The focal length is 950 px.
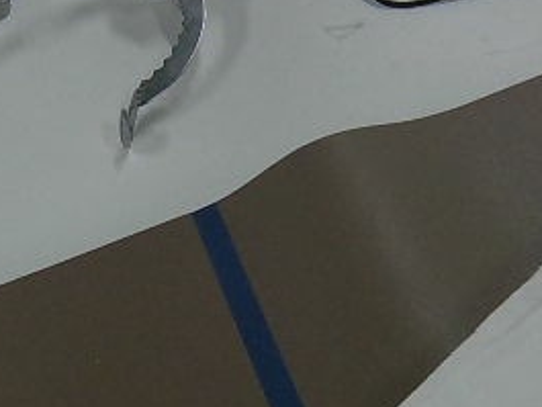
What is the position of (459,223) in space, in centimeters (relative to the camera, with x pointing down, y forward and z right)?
(0.7, 33.6, 6.5)

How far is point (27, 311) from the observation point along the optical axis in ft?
1.122

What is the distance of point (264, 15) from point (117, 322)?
11.55 inches

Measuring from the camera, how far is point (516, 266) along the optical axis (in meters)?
0.322

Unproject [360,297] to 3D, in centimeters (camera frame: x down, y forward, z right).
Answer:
(3.2, 32.3, 3.1)

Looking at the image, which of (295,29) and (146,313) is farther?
(295,29)

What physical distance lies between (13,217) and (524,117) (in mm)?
279

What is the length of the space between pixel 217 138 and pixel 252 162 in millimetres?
28

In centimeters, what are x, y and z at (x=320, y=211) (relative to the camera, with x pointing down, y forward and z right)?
(0.3, 34.7, 1.8)

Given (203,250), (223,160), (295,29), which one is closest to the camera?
(203,250)

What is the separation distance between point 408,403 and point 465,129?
0.393 feet

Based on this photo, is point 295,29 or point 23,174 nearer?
point 23,174

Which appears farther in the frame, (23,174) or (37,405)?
(23,174)

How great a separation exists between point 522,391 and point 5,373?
0.175 m

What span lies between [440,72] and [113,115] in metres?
0.183

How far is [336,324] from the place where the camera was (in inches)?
12.52

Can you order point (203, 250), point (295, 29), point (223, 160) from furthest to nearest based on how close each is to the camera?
point (295, 29) > point (223, 160) > point (203, 250)

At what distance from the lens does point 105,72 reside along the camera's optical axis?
571mm

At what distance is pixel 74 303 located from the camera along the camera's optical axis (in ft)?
1.119

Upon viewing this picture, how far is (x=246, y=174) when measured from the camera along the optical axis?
1.654ft

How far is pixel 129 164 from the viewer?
522mm

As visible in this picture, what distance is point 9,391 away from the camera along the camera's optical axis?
0.322 meters

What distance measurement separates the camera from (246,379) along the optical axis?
310 millimetres
